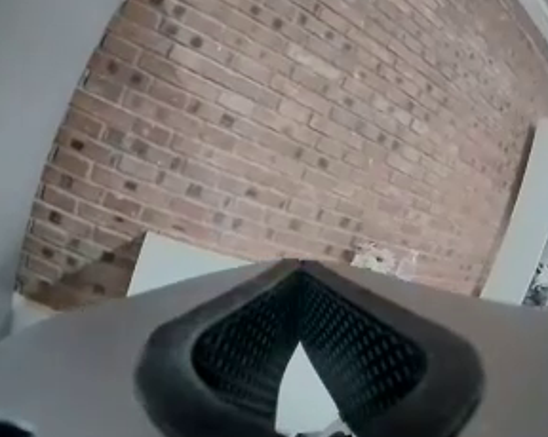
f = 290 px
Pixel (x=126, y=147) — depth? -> approx. 77.2 cm
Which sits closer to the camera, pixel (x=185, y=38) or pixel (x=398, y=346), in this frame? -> pixel (x=398, y=346)
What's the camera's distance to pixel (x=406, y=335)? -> approx. 7.2 cm
